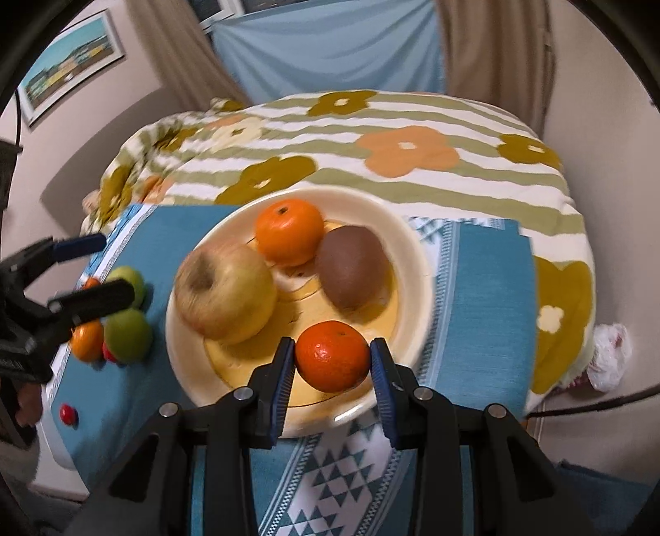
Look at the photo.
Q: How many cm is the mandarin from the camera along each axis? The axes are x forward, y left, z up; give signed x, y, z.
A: (10.5, -0.1, -3.1)
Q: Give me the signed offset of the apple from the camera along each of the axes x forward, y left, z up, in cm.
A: (13.6, 6.0, -0.4)
